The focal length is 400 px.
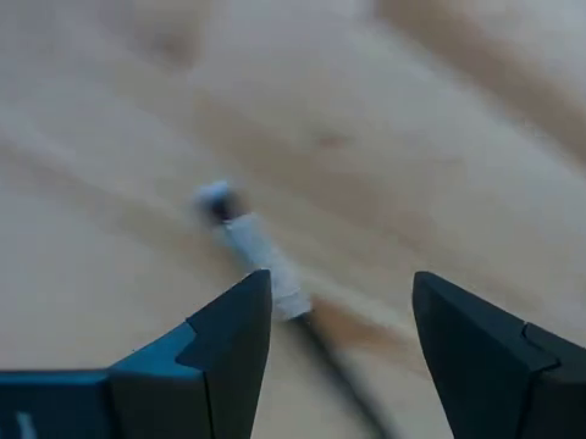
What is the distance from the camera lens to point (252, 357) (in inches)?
3.30

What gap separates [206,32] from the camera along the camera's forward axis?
0.401ft

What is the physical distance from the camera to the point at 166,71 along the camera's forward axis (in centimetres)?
12.5

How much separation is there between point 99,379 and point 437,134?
0.419ft

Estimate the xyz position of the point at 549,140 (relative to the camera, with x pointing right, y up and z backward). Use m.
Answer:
(0.092, 0.028, -0.136)

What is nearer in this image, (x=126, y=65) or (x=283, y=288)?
(x=126, y=65)

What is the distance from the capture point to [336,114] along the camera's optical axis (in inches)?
5.16

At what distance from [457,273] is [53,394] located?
0.14m

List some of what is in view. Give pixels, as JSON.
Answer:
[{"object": "makeup brush", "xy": [261, 264]}]

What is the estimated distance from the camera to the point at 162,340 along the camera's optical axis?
6.6 cm

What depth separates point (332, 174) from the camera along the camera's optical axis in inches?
5.40

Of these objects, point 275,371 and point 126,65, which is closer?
point 126,65

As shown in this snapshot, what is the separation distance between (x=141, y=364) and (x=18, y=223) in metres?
0.11

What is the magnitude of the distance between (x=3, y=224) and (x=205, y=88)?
83mm

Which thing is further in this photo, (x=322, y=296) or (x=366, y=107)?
(x=322, y=296)

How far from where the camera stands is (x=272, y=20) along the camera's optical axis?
12.2 cm

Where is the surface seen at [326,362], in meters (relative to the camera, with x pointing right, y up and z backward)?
(0.014, -0.058, -0.160)

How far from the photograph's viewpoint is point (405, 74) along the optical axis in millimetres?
128
